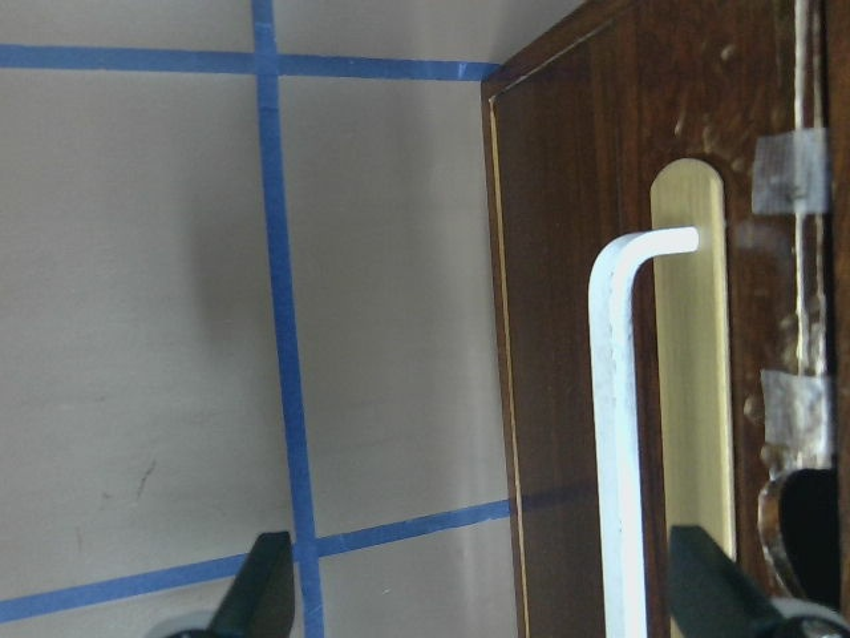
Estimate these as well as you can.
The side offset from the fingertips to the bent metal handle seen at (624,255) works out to 0.045m to the right.
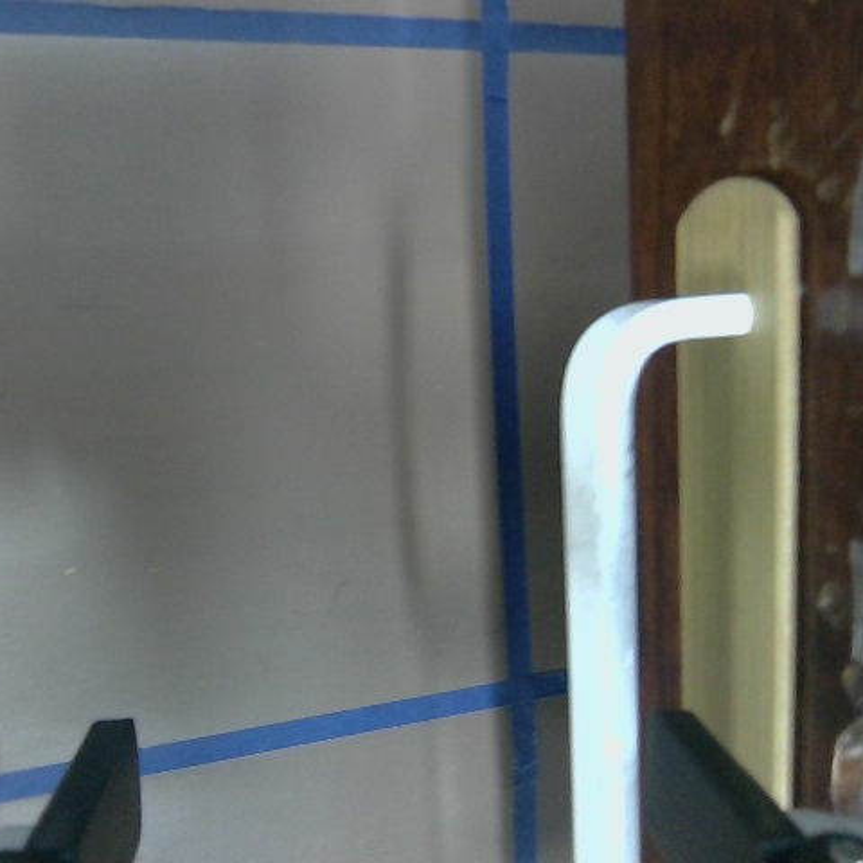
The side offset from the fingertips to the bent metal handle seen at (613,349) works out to 0.048m to the right.
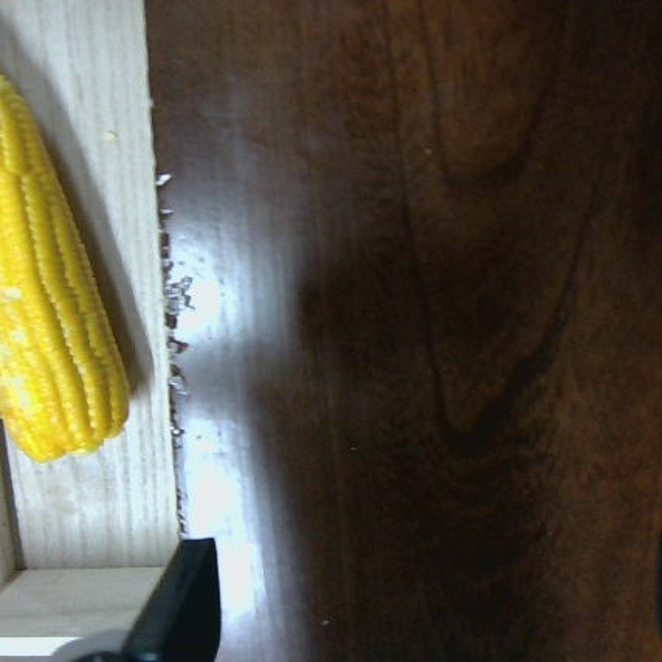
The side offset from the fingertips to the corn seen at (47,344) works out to 0.123m to the left.
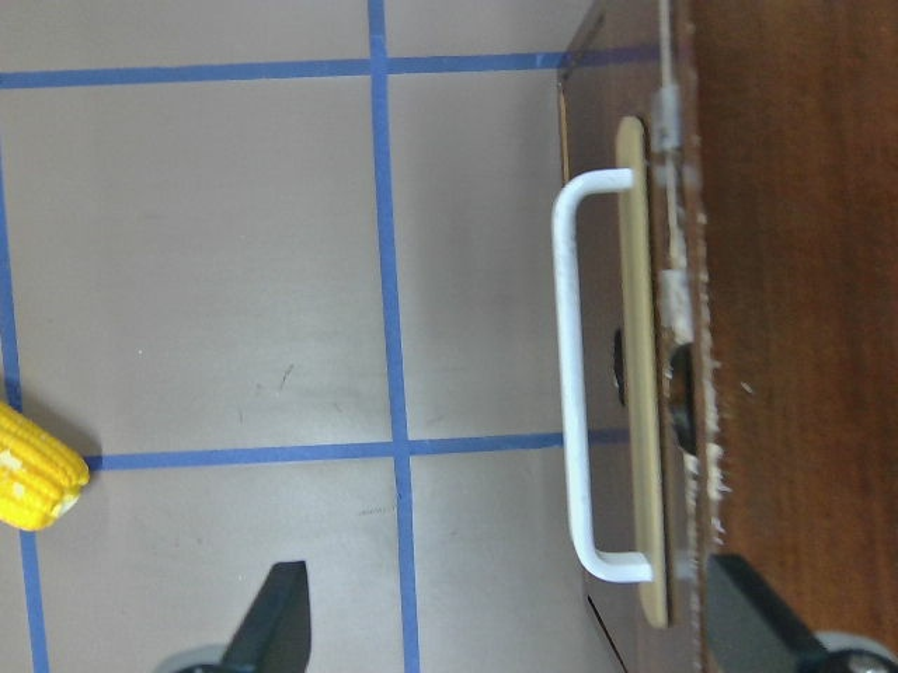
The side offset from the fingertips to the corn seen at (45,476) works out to 0.258m to the left.
